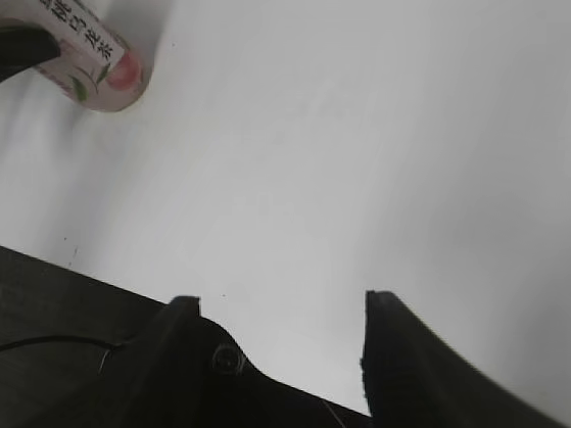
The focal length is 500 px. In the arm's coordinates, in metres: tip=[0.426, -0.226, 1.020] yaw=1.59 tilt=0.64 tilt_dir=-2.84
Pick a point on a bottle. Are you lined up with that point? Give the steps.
Bottle: at (86, 58)
Spot straight below the gripper: (346, 323)
Gap right in the image ≈ -0.172 m
Gap up in the image ≈ 0.183 m
Image right, in the arm's axes = (cos(yaw), sin(yaw)) = (cos(1.59), sin(1.59)) = (-0.019, 1.000)
Image up, in the arm's axes = (-sin(yaw), cos(yaw)) = (-1.000, -0.019)
Move = gap right * image right + gap up * image up = -0.172 * (-0.019, 1.000) + 0.183 * (-1.000, -0.019) = (-0.180, -0.175) m
New position = tip + move = (0.426, -0.226) + (-0.180, -0.175) = (0.246, -0.401) m
Distance to move = sqrt((-0.180)^2 + (-0.175)^2) = 0.251 m
Lined up (within 0.02 m)? 0.251 >= 0.02, so no
